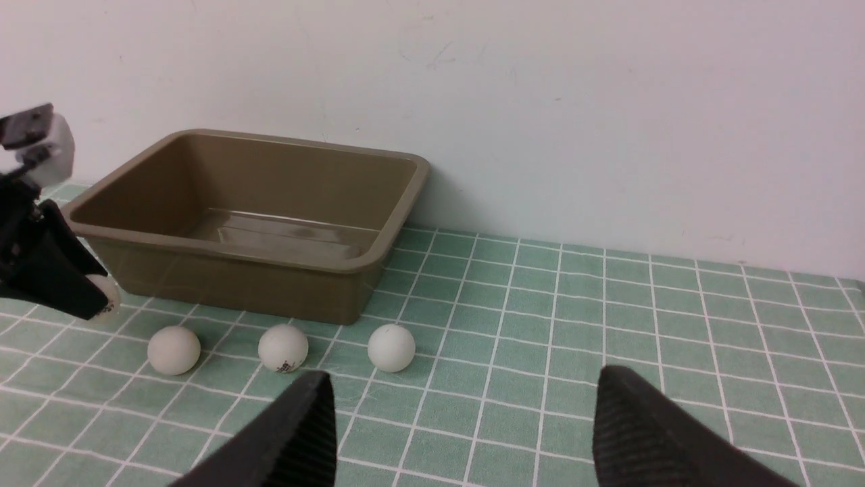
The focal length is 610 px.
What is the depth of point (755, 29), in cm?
53.2
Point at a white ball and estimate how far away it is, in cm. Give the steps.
Location: (392, 340)
Edges: (374, 365), (408, 331)
Size in the image = sqrt((408 - 374)^2 + (365 - 331)^2) = 48 px
Real size: about 4.0 cm
Depth = focal length * real size / size in the image = 610 * 4.0 / 48 = 50.8 cm
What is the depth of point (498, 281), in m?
0.640
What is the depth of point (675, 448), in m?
0.085
